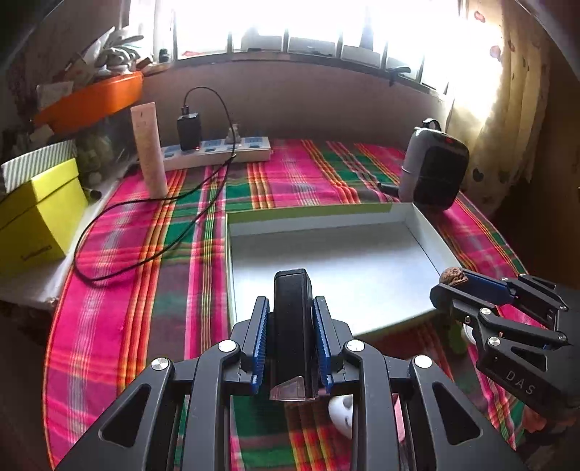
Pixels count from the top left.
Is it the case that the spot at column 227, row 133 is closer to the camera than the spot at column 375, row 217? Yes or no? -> No.
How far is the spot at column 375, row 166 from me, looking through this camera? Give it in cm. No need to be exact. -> 43 cm.
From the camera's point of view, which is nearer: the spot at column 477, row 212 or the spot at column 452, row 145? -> The spot at column 452, row 145.
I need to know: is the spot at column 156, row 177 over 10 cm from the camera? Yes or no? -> Yes.
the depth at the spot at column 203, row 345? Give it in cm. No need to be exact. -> 16 cm.
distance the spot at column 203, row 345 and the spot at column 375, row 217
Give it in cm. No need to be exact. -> 24 cm.
